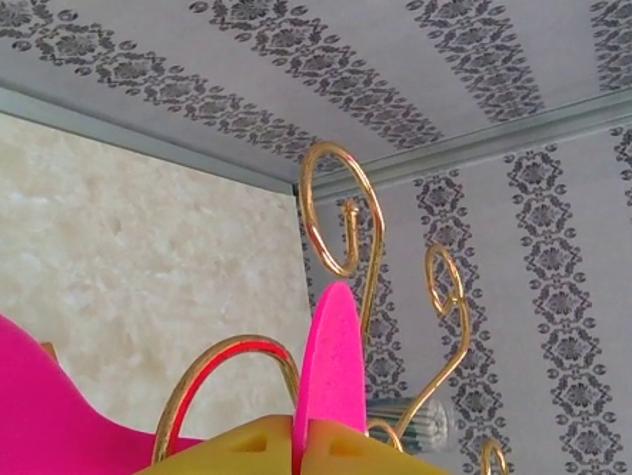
Query: How far are pixel (342, 6) and pixel (509, 314) from each other?
A) 832 mm
B) 500 mm
C) 181 mm
D) 301 mm
Result: B
Query: How far are pixel (165, 201) and pixel (546, 6) from each other?
A) 200 mm
B) 418 mm
Result: B
Query: How far are pixel (263, 6) and pixel (106, 172) from each other?
A) 116 mm
B) 226 mm
Result: B
Query: Distance from camera to pixel (116, 143): does it exceed 300 mm?
A) Yes
B) No
Result: A
Query: Pixel (263, 6) and pixel (106, 172): which is further from the camera?
A) pixel (106, 172)
B) pixel (263, 6)
Result: A
